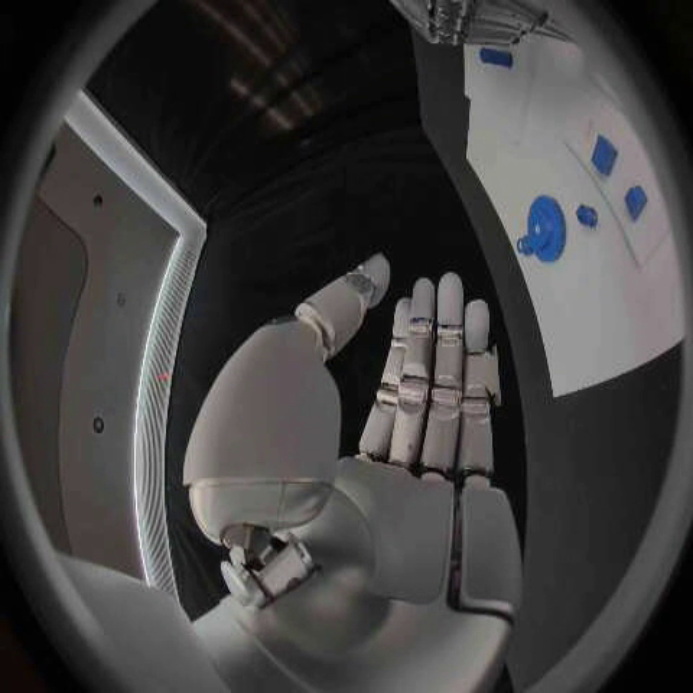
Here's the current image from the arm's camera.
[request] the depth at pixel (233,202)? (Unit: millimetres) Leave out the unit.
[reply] 1222
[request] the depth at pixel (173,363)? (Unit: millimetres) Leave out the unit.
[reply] 1104
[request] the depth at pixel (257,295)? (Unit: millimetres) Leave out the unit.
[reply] 859
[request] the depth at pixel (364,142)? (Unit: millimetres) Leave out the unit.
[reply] 831
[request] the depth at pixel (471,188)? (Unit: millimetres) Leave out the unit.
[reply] 320
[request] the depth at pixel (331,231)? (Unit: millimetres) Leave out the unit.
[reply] 758
